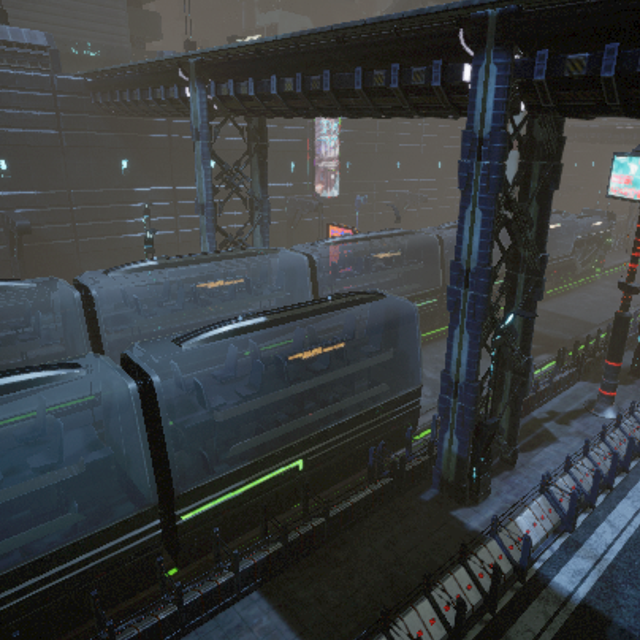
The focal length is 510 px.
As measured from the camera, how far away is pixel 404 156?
4621 centimetres

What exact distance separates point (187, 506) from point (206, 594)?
6.05 ft

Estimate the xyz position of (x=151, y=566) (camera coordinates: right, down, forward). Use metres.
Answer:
(-3.52, 5.27, 11.54)

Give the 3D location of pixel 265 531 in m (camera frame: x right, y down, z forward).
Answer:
(-1.20, 4.98, 12.32)

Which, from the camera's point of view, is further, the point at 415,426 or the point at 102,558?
the point at 415,426

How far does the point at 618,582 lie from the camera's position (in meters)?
11.0

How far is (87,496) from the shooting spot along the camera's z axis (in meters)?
12.5

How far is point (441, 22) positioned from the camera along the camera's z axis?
38.2 ft

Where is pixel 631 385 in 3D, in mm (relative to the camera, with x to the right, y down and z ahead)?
(13230, 2784, 20005)

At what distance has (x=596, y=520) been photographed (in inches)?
506

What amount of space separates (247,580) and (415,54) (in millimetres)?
12446

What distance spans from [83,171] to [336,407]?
80.8 feet

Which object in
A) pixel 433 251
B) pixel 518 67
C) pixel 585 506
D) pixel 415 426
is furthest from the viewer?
pixel 433 251

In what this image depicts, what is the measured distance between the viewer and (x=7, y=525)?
11.2m

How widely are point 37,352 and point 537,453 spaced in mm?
19552

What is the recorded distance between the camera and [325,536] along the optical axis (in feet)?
41.0

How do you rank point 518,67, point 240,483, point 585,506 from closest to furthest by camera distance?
point 518,67 < point 240,483 < point 585,506

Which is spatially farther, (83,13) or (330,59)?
(83,13)

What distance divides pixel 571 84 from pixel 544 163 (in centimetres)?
322

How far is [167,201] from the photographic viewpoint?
3438 centimetres

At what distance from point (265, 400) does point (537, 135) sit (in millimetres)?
9483

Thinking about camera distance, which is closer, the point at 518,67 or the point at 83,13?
the point at 518,67

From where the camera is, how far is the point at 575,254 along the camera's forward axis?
35.2m
